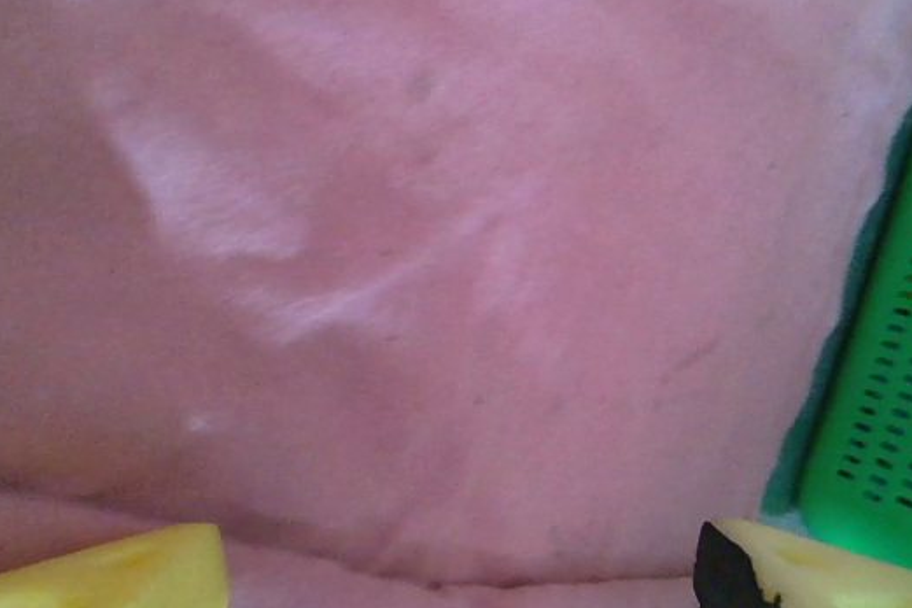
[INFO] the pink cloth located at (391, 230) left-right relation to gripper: left
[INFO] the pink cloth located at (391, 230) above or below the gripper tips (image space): above
